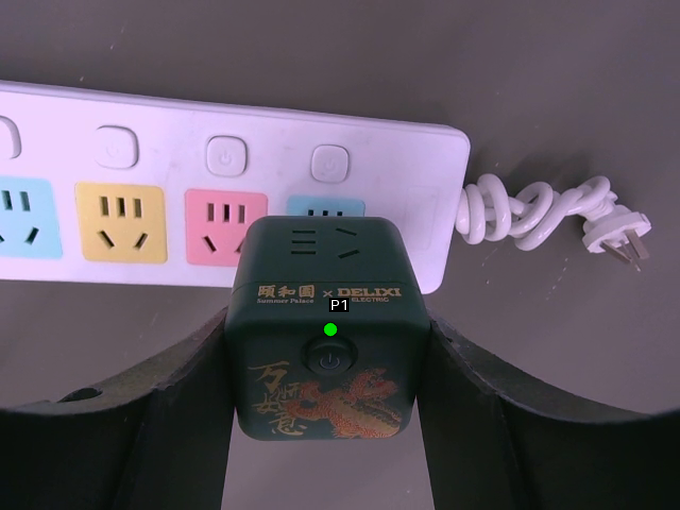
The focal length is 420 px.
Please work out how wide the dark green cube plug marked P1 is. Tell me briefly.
Close to 54 mm.
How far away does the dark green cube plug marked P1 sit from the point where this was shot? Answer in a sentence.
I'd estimate 109 mm.
